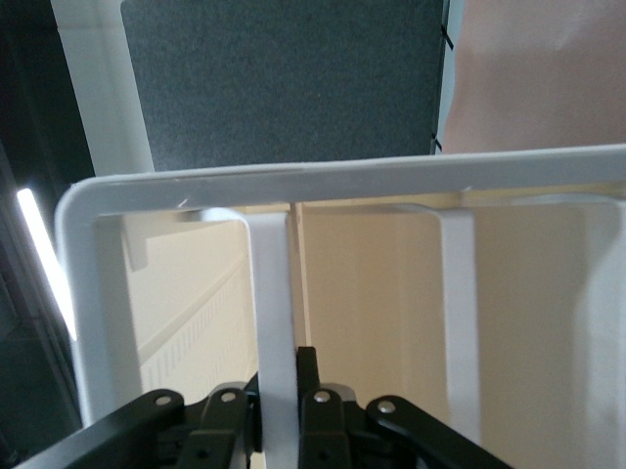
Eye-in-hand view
Where in the image do you see a white handle strip, and how far from the camera (in inches)? Answer in JSON.
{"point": [277, 322], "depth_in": 4.9}
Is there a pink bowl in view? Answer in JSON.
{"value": false}
